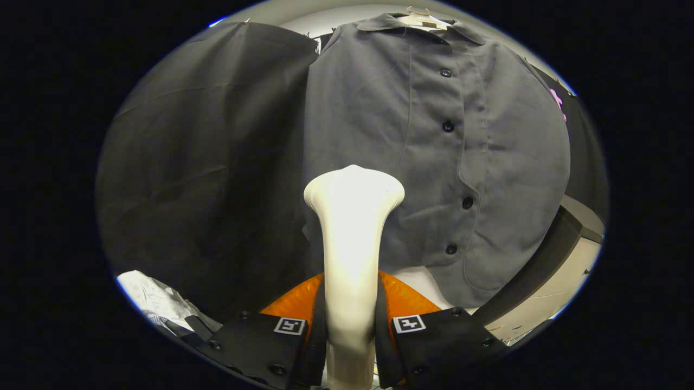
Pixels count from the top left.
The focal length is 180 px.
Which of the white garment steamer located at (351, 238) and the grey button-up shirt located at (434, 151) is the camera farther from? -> The grey button-up shirt sits farther back.
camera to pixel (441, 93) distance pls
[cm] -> Depth: 15.9 centimetres.
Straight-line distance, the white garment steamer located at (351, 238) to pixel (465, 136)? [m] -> Around 0.183 metres.
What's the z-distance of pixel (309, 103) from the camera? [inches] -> 8.3 inches.
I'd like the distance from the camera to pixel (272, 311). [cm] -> Depth: 7.4 centimetres.
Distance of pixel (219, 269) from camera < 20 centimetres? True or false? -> False
